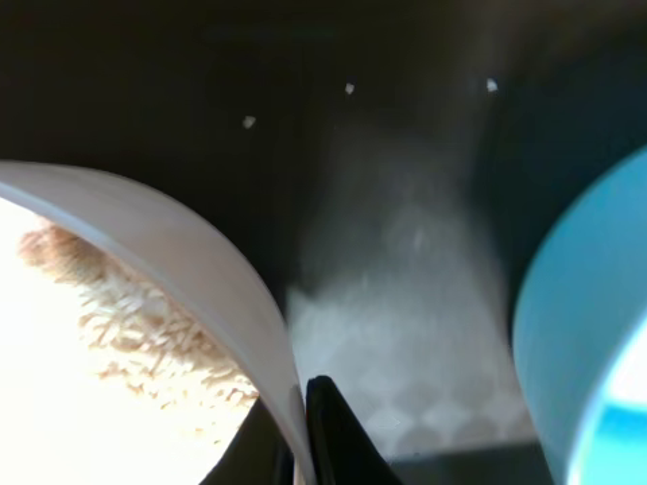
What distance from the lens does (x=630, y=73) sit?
100mm

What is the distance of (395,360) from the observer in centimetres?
12.4

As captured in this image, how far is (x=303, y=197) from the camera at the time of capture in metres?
0.103

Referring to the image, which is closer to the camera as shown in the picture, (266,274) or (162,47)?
(162,47)

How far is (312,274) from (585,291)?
0.059 meters

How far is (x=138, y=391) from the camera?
0.113 m

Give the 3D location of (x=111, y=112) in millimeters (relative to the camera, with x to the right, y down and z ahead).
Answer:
(-46, -28, 92)

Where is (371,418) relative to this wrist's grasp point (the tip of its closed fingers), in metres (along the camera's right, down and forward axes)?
(0.021, 0.019, 0.036)

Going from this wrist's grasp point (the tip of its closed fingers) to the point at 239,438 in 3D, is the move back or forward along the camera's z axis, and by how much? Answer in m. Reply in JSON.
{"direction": "back", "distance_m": 0.030}

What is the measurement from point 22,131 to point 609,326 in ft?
0.401

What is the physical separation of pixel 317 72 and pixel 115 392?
0.315 ft

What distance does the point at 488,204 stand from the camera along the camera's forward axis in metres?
0.109

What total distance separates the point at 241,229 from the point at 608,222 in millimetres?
80

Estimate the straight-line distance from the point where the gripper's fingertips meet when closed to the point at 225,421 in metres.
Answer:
0.030

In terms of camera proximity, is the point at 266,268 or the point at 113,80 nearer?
the point at 113,80

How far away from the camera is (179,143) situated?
96mm

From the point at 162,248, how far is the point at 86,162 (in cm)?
3.4

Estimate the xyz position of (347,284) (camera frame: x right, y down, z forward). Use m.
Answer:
(0.006, 0.011, 0.113)

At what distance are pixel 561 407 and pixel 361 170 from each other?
0.204ft

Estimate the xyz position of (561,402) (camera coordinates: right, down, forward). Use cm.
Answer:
(4.5, 3.0, 8.5)

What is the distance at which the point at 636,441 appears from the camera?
0.428ft

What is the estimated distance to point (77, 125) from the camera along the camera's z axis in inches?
3.61

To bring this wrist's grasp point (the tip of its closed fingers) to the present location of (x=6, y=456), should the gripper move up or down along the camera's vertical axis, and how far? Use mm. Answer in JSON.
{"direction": "down", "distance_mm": 26}

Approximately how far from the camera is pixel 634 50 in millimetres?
98

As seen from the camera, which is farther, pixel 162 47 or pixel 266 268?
pixel 266 268
